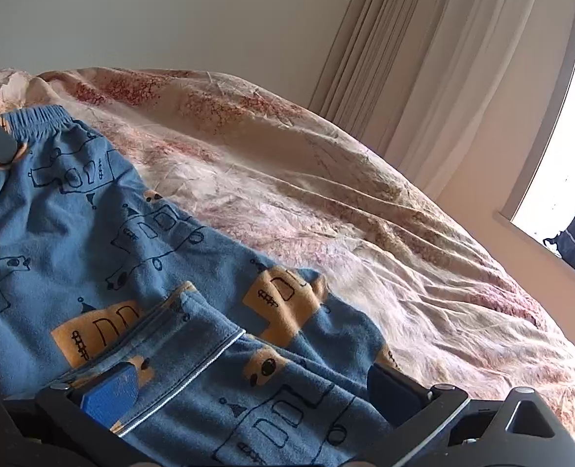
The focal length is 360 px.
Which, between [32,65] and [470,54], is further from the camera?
[470,54]

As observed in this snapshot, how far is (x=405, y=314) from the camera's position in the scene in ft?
1.02

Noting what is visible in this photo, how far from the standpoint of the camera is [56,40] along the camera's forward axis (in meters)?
1.25

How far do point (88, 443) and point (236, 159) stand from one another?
0.51 m

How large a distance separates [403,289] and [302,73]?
81.17 inches

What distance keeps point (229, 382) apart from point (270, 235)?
17.2 cm

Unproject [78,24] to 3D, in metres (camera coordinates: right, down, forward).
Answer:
(-0.903, -0.991, 1.275)

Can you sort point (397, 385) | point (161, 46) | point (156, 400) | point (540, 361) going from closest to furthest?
point (397, 385), point (156, 400), point (540, 361), point (161, 46)

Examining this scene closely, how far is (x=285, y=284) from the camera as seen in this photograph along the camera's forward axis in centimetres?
23.2

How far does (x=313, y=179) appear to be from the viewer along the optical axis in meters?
0.53

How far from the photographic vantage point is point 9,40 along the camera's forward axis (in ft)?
3.61

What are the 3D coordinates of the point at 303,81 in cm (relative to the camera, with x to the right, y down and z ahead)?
(11.2, -95.1, 215.7)

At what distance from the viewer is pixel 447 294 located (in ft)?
1.24

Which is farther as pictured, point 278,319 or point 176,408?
point 278,319

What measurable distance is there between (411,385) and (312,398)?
0.237 ft

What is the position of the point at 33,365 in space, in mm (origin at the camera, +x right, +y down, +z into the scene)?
(-108, 54, 122)

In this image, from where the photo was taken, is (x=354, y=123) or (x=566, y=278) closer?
(x=566, y=278)

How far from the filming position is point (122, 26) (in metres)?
1.41

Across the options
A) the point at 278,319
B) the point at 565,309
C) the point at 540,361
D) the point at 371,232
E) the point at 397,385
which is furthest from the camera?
the point at 565,309

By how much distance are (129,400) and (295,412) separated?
3.22 inches

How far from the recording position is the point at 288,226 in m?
0.36

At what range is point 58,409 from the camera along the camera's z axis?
65 mm

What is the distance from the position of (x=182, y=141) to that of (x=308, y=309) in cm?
40.7
